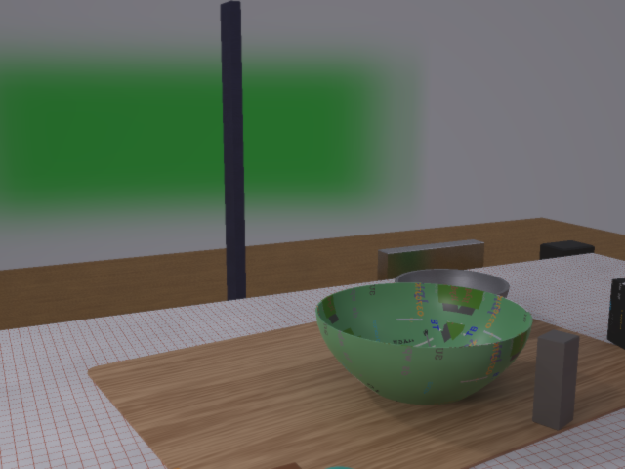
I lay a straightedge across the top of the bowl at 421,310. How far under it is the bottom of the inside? 5.6 centimetres
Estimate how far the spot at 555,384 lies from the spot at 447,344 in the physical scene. 15.0 centimetres
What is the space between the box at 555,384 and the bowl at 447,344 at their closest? 1.6 centimetres
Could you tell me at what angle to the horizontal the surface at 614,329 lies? 90 degrees
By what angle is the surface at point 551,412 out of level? 90 degrees
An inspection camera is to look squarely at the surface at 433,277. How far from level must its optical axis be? 15 degrees
